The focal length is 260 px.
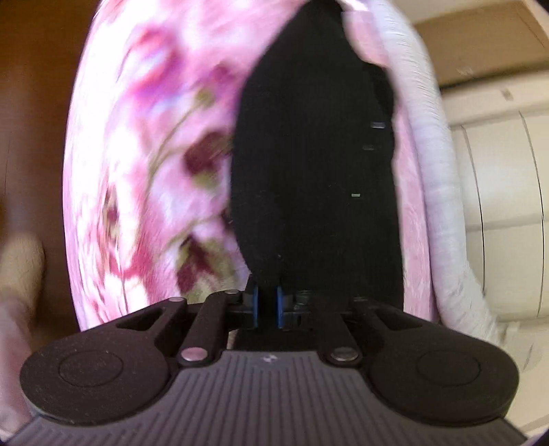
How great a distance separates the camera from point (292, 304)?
0.339 feet

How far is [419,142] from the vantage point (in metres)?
0.73

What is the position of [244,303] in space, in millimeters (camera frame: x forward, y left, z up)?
(102, 10, -35)

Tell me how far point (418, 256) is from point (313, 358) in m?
0.71

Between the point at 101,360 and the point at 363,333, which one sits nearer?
the point at 101,360

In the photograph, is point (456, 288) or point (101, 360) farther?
point (456, 288)

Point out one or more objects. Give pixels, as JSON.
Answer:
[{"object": "blanket", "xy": [144, 171]}]

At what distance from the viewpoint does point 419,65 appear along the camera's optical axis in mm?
747

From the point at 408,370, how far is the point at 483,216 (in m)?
2.38

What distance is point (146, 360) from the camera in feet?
0.17

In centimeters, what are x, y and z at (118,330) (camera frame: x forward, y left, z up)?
(6.4, 4.7, -3.4)

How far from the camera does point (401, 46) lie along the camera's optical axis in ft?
2.36

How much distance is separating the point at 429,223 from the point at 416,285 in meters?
0.26

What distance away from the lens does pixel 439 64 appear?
61.41 inches

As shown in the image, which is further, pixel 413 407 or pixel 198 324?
pixel 198 324

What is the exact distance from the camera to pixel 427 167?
2.385 ft

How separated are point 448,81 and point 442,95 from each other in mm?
159

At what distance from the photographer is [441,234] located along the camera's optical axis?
2.345 ft
